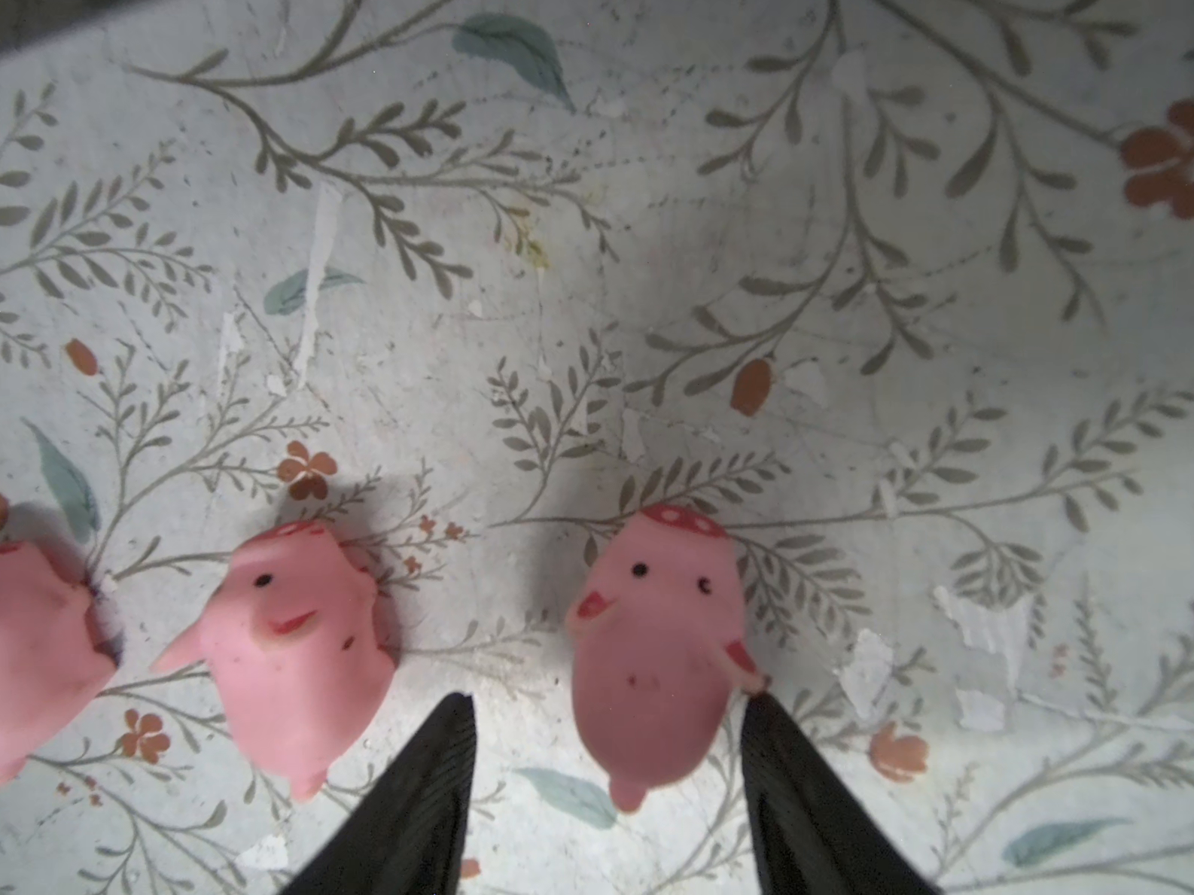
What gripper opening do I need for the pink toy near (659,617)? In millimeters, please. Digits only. 31
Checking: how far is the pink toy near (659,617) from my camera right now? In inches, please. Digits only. 3.4
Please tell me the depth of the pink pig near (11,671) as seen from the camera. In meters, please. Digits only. 0.113
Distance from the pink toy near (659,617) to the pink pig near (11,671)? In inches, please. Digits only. 5.7
